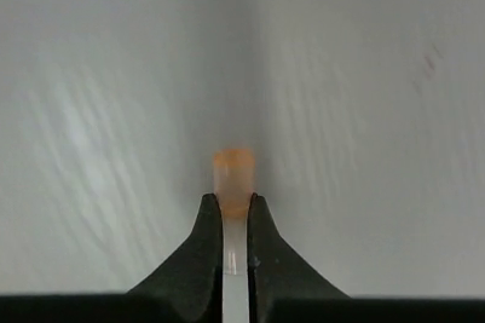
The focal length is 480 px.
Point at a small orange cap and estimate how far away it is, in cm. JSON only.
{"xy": [234, 163], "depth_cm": 14.9}
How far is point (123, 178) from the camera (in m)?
0.151
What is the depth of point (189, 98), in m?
0.144
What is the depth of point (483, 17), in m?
0.142
